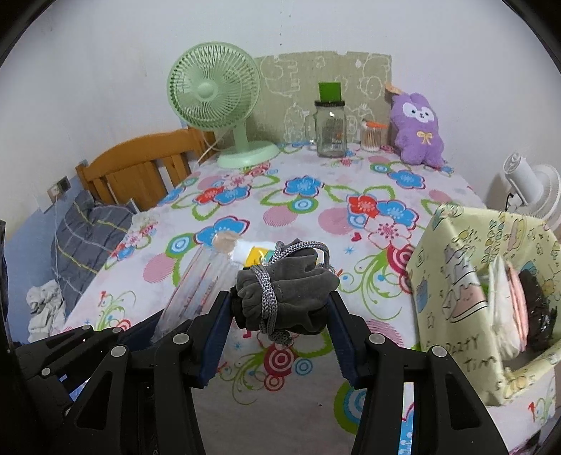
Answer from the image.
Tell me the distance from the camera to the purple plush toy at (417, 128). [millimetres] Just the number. 417
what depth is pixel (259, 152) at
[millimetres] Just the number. 545
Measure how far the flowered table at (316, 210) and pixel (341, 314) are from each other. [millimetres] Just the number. 258
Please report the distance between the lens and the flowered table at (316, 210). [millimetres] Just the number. 339
